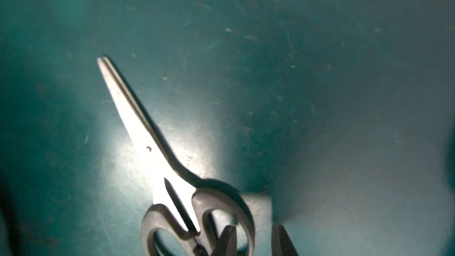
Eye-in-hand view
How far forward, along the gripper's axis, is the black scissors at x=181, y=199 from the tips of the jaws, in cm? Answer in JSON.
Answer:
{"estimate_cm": 1.1}
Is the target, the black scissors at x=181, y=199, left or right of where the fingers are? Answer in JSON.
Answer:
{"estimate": "left"}
